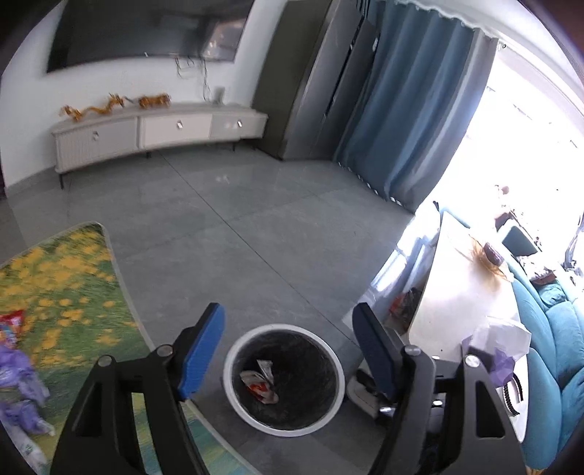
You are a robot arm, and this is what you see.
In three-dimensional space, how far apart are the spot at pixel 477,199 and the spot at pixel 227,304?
About 2.551m

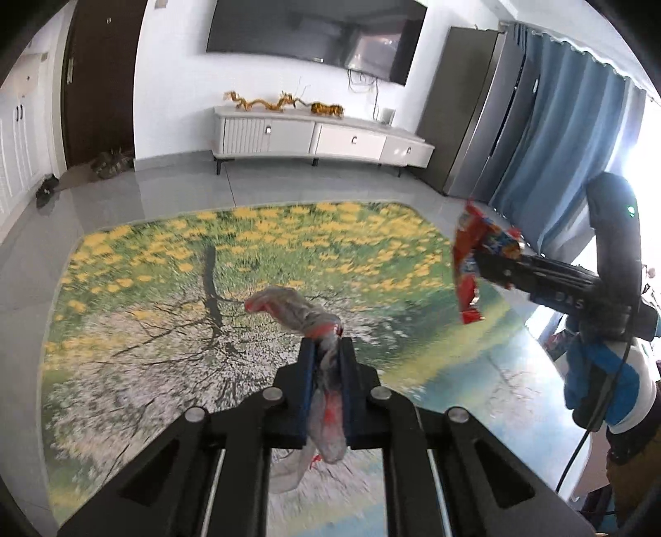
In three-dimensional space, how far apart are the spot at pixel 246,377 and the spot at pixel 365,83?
About 2.163m

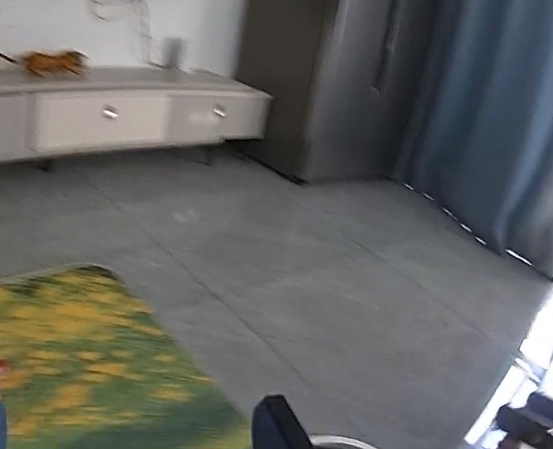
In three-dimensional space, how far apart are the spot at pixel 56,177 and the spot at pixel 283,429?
About 1.923m

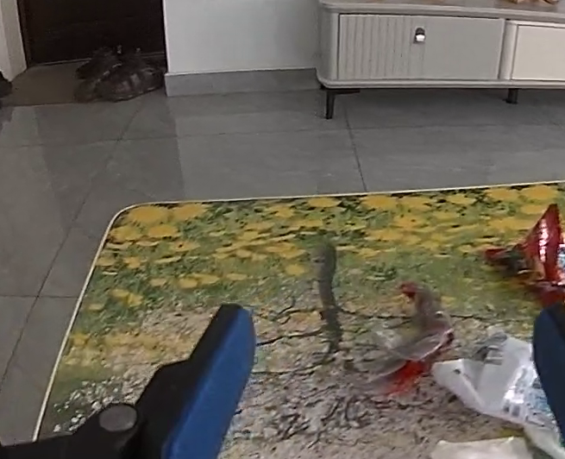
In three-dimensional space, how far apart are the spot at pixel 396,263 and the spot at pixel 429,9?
About 1.390m

